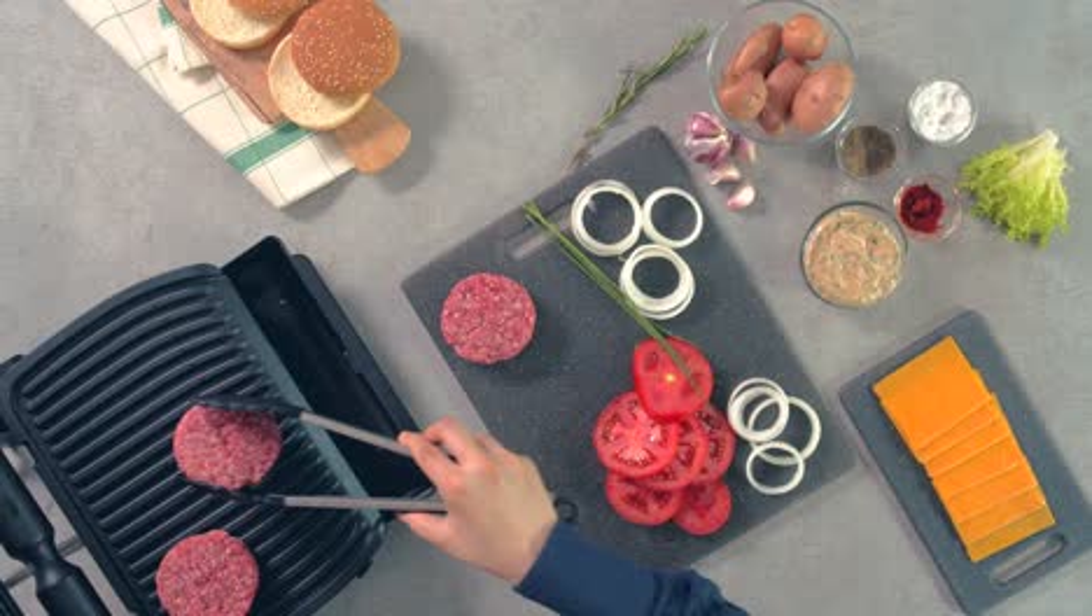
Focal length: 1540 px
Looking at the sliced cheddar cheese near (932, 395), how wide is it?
approx. 0.3 ft
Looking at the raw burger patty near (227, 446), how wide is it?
approx. 0.3 ft
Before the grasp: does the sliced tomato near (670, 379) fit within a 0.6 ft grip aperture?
yes
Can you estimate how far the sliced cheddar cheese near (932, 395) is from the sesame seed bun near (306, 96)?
approx. 2.2 ft
